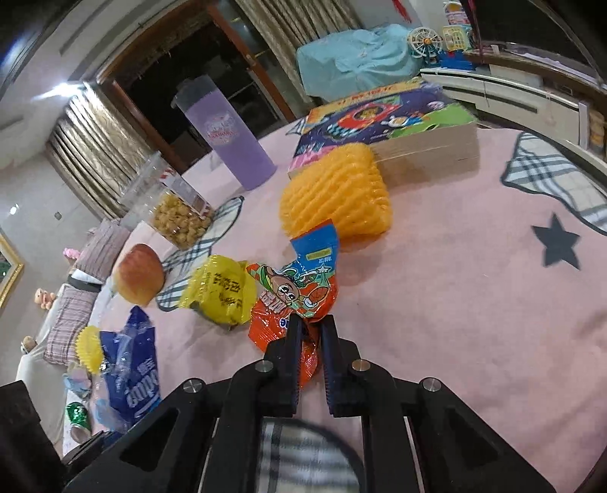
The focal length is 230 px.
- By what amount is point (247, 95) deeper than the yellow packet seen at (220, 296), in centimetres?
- 256.5 centimeters
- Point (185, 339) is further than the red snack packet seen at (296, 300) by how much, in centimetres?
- 8.4 centimeters
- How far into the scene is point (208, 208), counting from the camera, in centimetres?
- 35.1 centimeters
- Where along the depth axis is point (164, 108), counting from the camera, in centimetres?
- 226.0 centimeters
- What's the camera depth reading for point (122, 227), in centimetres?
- 177.7 centimeters
